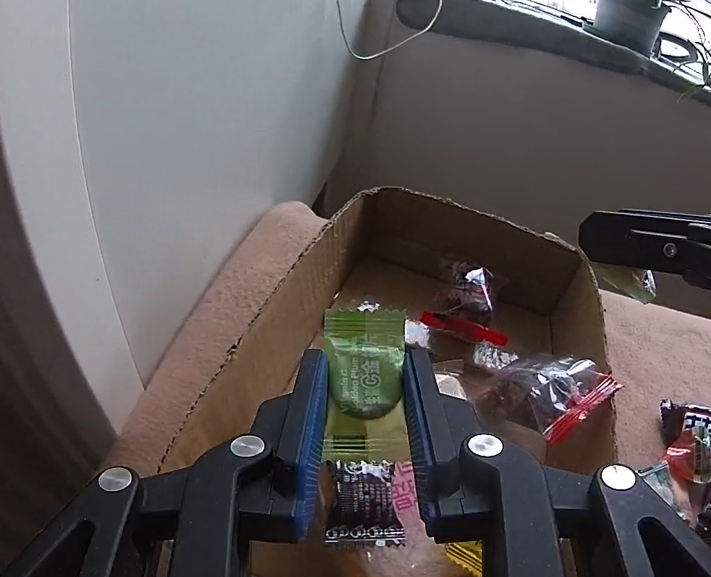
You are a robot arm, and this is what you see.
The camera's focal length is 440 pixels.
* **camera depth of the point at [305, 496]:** 75 millimeters.
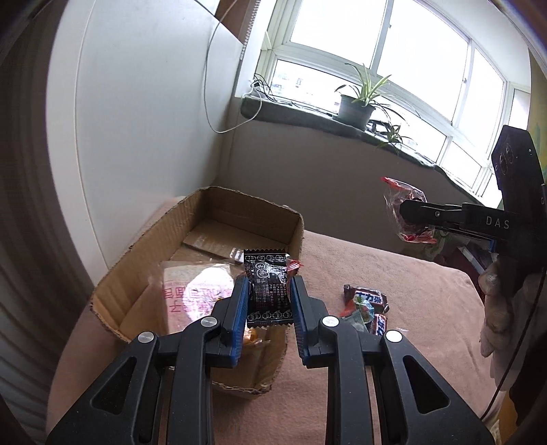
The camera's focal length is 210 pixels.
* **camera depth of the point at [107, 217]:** 215 millimeters.
